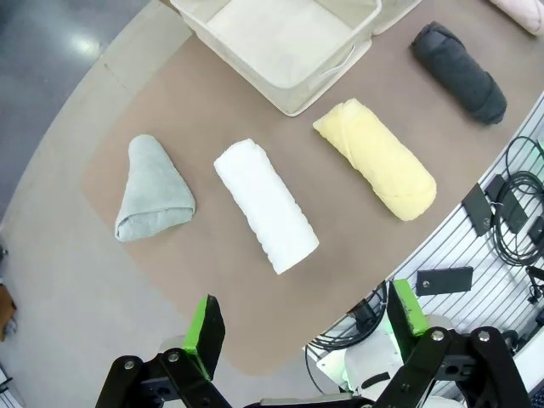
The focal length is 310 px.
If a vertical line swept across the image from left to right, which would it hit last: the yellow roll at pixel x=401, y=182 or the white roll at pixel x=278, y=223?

The yellow roll.

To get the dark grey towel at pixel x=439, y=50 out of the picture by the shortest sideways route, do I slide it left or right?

Right.

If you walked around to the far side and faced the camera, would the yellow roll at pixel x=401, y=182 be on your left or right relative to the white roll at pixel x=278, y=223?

Left.

